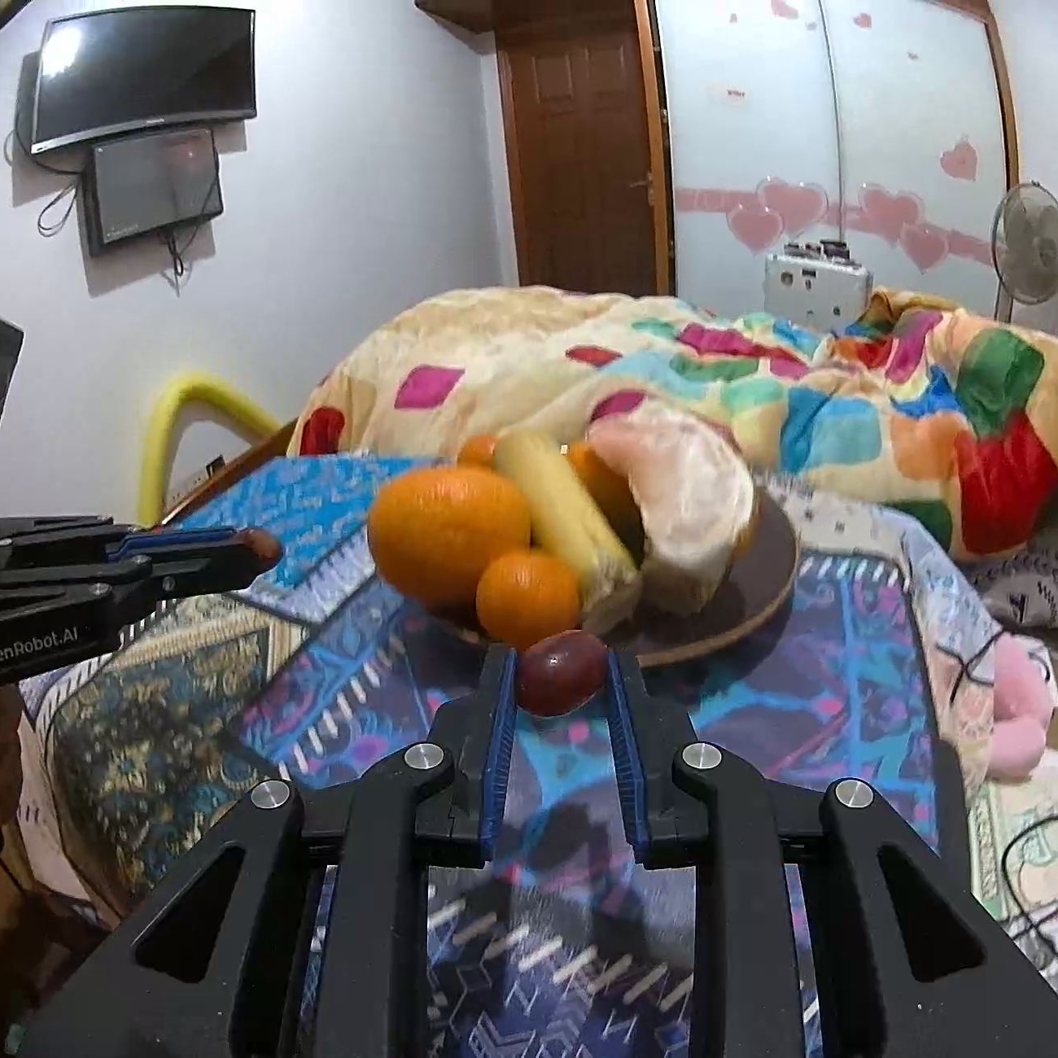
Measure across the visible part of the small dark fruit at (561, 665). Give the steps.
Physical size ≈ 2.0 cm
Edges: (561, 632), (561, 714)
Size in the image = 714 - 632 = 82 px
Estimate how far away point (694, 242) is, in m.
1.698
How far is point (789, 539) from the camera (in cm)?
22.3
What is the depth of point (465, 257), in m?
2.219
